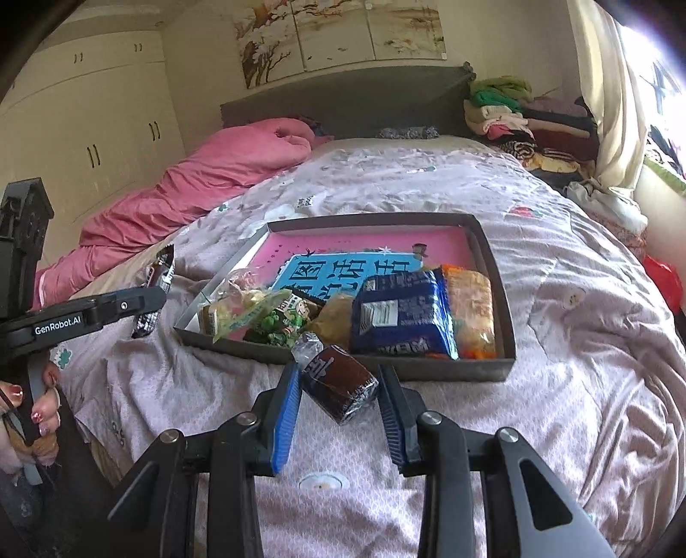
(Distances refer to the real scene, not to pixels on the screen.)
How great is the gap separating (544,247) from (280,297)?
320 mm

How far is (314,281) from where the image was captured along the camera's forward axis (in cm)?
29.3

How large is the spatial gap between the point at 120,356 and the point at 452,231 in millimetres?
449

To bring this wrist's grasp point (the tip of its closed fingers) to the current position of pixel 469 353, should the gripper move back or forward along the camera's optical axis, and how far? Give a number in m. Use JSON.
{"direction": "forward", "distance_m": 0.030}

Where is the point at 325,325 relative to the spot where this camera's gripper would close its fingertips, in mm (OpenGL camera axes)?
(-12, 17, -75)

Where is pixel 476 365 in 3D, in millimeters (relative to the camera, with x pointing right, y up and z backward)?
(87, -41, -147)

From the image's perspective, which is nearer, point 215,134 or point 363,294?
point 363,294

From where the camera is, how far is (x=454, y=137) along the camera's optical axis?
4.610 feet

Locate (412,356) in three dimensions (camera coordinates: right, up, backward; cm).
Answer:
(4.7, -3.7, -16.5)

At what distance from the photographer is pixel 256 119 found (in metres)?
1.840

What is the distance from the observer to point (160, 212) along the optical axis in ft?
1.940

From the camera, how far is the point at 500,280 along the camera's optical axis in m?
0.197

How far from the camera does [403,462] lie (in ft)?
0.211

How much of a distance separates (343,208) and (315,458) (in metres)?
0.414

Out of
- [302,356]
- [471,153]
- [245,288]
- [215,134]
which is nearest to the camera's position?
[302,356]

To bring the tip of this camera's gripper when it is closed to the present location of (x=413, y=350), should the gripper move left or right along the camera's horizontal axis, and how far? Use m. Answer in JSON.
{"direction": "right", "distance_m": 0.046}

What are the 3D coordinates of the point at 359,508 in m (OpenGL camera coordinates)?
(0.010, -0.114, -0.111)

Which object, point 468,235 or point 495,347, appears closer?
point 495,347

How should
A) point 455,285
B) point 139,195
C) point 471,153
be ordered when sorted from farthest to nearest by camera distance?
1. point 471,153
2. point 139,195
3. point 455,285

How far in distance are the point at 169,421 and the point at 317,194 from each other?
20.21 inches

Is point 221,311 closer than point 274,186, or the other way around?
point 221,311

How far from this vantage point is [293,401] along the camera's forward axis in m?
0.098

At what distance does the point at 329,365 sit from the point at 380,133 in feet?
6.231

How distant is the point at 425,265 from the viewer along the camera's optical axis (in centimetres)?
27.9

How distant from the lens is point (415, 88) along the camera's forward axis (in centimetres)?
142.8

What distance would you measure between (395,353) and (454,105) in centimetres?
209.5

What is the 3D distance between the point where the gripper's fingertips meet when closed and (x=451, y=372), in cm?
7.7
